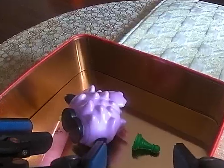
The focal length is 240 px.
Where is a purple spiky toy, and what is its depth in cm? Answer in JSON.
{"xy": [98, 117], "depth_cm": 19.6}
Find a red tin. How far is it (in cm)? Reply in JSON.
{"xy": [155, 59], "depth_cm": 23.1}
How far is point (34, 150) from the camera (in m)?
0.159
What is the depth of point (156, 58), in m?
0.231
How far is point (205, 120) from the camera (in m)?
0.243
